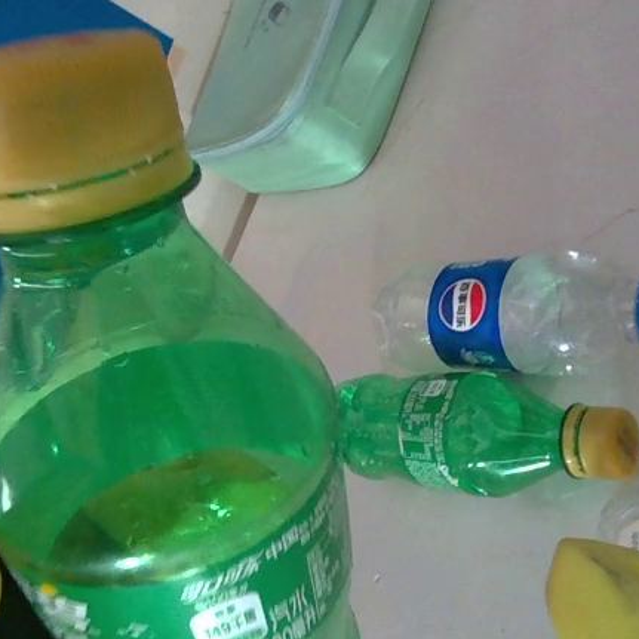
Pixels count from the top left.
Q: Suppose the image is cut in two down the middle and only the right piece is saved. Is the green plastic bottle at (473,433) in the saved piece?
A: yes
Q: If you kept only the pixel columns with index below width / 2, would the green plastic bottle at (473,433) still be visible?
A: no
